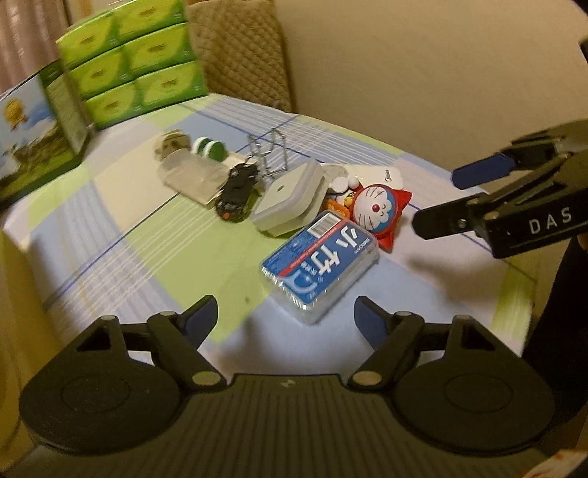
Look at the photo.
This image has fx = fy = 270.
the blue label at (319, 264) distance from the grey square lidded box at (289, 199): 0.06 m
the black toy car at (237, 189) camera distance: 0.27 m
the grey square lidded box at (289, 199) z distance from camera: 0.21 m
